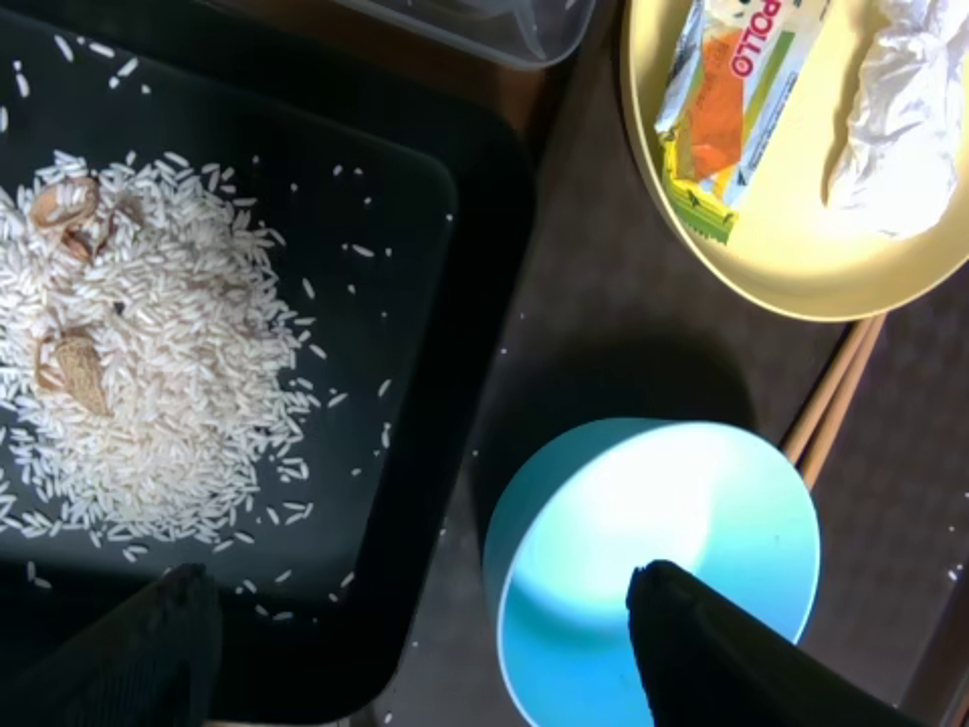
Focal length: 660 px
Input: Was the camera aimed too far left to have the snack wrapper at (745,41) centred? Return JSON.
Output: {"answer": "yes"}
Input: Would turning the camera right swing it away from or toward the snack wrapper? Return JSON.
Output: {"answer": "toward"}
